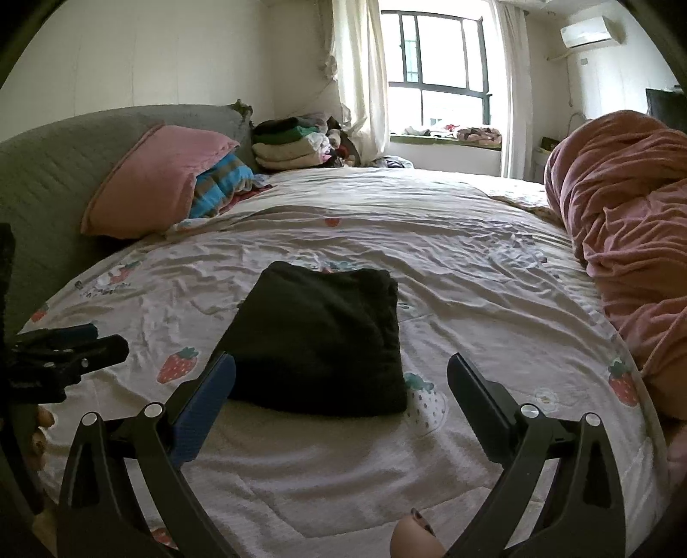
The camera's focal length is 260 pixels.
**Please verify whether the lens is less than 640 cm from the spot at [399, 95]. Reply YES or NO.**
YES.

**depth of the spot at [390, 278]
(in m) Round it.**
0.35

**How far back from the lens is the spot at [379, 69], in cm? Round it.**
190

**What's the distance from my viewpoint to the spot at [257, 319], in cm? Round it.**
28

